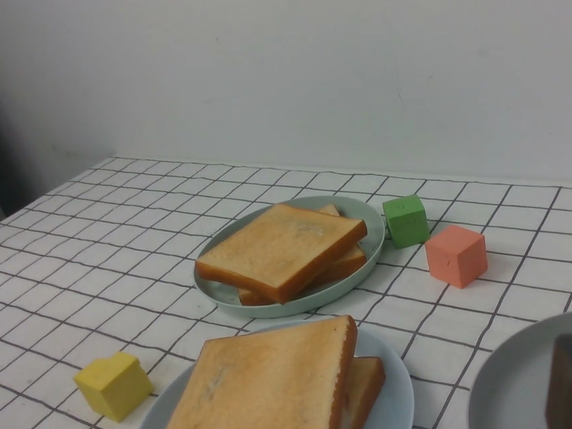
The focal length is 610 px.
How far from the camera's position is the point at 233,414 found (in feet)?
1.25

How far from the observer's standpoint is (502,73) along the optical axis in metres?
0.56

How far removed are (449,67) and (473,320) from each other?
0.890 feet

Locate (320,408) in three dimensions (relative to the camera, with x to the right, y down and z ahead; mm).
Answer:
(20, 114, 353)

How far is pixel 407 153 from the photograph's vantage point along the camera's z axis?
0.68 m

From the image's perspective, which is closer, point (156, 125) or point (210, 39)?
point (210, 39)

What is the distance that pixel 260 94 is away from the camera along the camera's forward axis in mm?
764

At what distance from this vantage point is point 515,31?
0.54 metres

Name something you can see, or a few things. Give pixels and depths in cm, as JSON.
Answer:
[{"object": "grey plate", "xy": [512, 382], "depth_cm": 38.2}]

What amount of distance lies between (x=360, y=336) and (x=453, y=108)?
0.942 ft

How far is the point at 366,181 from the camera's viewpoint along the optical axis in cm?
70.4

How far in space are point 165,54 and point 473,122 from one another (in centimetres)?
42.5

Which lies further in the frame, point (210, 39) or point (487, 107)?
point (210, 39)

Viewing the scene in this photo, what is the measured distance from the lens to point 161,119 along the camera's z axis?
2.954 ft

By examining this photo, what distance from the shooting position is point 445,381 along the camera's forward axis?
15.94 inches

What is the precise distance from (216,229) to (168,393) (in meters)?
0.27

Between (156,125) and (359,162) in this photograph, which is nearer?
(359,162)

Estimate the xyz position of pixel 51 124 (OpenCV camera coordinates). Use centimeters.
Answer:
(-39.0, -15.0, 107.7)
